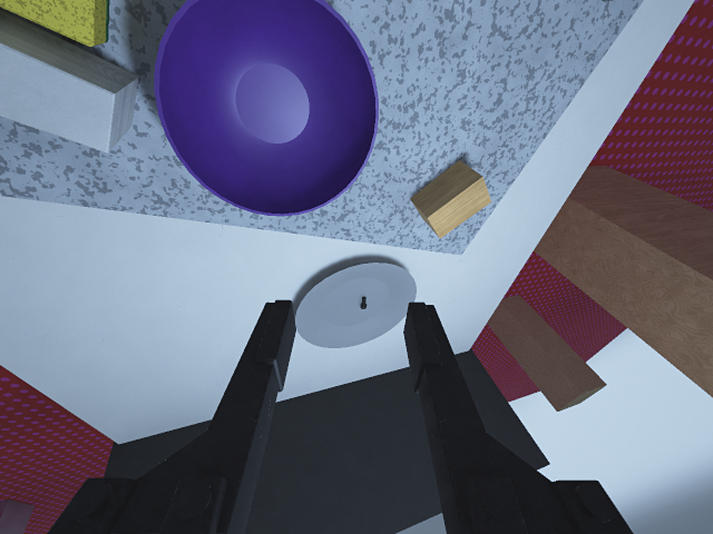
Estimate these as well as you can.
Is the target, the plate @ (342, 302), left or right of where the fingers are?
left
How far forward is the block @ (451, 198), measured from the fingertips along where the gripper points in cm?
29.8 cm
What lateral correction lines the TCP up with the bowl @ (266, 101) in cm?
8.7 cm to the left
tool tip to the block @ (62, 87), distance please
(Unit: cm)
25.5 cm
